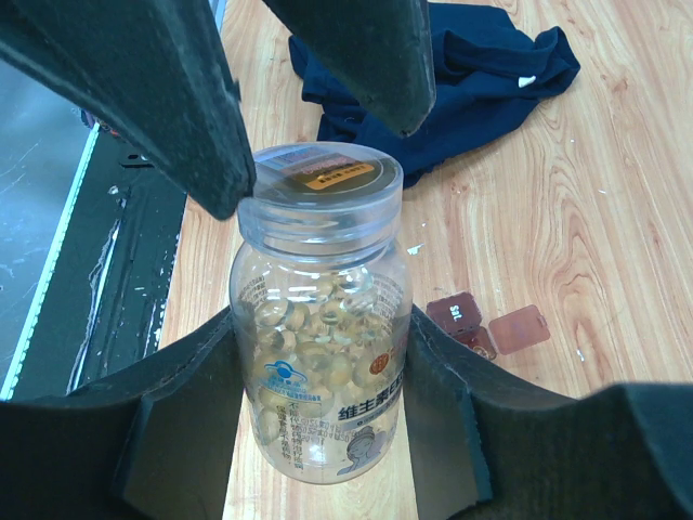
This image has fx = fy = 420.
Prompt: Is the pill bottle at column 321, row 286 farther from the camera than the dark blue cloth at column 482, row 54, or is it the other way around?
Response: Between the pill bottle at column 321, row 286 and the dark blue cloth at column 482, row 54, the greater distance from the camera belongs to the dark blue cloth.

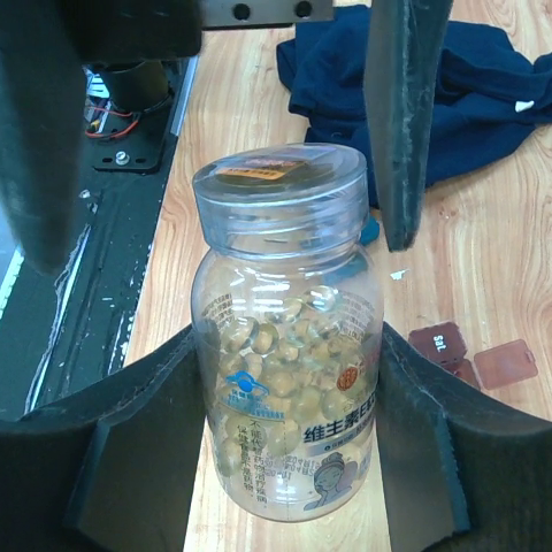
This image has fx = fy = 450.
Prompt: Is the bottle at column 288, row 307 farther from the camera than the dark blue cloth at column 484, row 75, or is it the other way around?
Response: Between the bottle at column 288, row 307 and the dark blue cloth at column 484, row 75, the greater distance from the camera belongs to the dark blue cloth.

